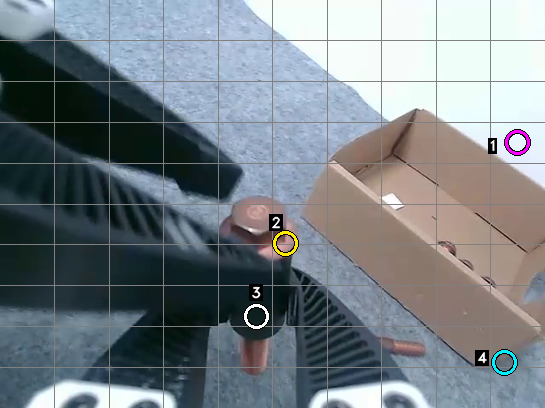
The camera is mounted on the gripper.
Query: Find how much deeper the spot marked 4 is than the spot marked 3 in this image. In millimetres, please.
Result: 192 mm
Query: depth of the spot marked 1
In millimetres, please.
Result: 432 mm
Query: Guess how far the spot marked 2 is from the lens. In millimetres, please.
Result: 106 mm
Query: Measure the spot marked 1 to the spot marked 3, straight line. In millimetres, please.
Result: 429 mm
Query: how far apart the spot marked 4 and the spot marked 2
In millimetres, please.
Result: 295 mm
